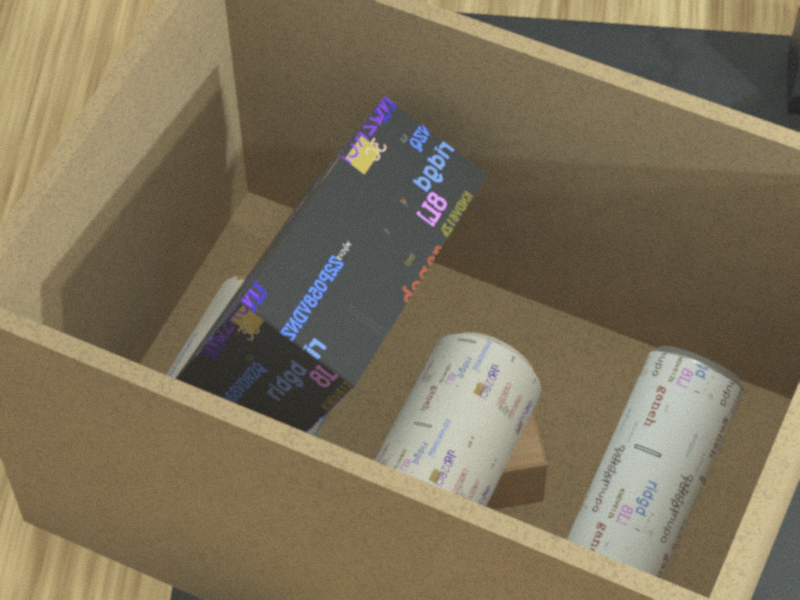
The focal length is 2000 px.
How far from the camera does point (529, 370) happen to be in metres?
1.04

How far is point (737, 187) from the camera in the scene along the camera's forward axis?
1.01 m

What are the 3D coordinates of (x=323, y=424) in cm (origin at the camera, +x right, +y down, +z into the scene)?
(-4.2, 6.8, 109.6)

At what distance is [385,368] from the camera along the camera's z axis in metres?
1.16

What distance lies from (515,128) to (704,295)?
145 millimetres

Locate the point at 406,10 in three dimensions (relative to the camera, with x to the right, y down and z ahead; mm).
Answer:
(3, -147, 1018)

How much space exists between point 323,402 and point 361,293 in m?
0.06

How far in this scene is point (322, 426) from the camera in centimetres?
109.6

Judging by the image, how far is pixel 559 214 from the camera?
1.10 m

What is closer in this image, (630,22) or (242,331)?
(242,331)

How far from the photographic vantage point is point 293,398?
97.6 cm

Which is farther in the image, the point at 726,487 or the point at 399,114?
the point at 726,487

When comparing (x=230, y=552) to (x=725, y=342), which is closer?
(x=230, y=552)

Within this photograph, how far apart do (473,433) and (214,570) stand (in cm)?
15.4

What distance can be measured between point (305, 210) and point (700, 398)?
8.76 inches

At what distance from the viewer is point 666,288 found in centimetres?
111.0

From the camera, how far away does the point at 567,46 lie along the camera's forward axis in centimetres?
129.0
